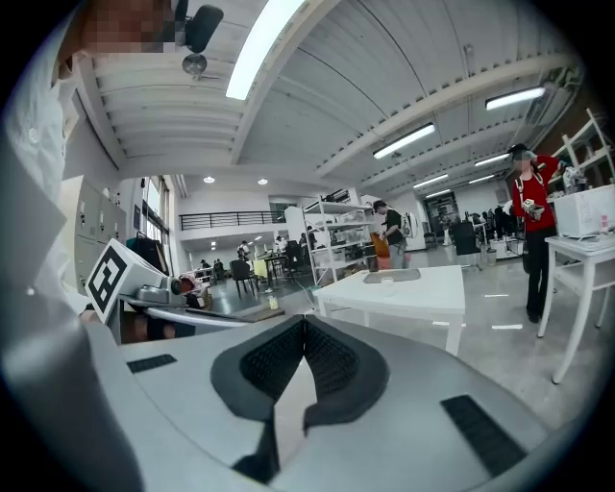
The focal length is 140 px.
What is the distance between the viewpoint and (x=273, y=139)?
82.98 inches

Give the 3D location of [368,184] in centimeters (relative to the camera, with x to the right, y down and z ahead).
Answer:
(200.8, -199.0, 435.9)

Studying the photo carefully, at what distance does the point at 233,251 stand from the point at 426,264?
9.236 m

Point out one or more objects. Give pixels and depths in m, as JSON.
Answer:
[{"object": "cup", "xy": [386, 283], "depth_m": 0.616}]

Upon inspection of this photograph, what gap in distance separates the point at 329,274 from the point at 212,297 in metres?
3.217

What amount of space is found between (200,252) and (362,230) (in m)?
8.670

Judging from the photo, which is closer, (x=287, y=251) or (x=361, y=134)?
(x=361, y=134)

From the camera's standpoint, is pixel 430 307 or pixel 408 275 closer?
pixel 430 307

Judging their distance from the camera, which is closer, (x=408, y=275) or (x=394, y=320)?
(x=408, y=275)

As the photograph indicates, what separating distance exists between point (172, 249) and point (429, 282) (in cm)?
771.8

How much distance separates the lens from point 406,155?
9.784 ft

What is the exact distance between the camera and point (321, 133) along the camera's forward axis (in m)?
2.135

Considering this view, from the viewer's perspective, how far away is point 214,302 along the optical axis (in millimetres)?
3013

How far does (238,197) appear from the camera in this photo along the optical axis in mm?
7868

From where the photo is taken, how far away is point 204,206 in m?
6.846

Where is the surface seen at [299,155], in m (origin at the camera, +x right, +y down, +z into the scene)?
(-0.161, -1.825, 2.688)

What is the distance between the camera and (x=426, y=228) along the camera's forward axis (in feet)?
17.605

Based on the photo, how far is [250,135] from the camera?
1.898 meters
